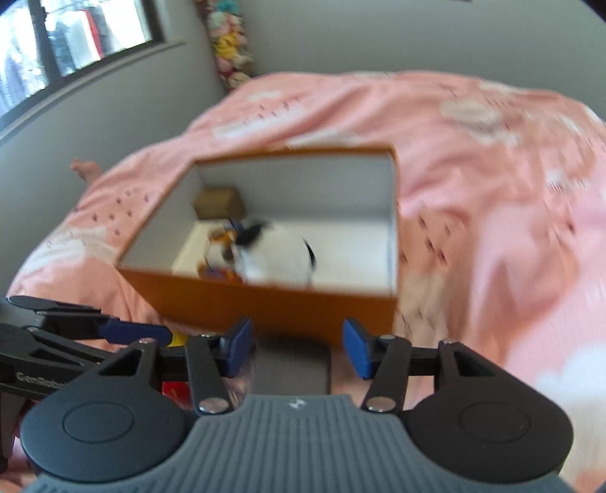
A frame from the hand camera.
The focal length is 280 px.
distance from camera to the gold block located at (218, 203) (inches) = 15.9
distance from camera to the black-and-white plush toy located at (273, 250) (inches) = 11.6
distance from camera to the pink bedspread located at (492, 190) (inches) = 14.5
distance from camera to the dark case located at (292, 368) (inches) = 9.9
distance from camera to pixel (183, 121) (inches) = 66.0
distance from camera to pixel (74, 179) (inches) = 41.8
